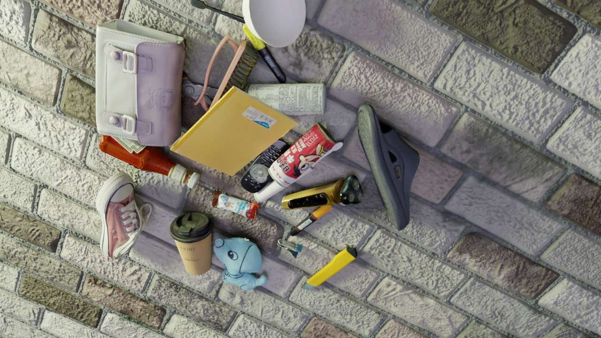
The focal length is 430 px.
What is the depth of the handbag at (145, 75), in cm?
77.6
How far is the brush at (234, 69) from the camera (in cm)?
77.1
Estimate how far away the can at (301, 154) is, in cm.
81.9
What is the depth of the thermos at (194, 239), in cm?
95.0
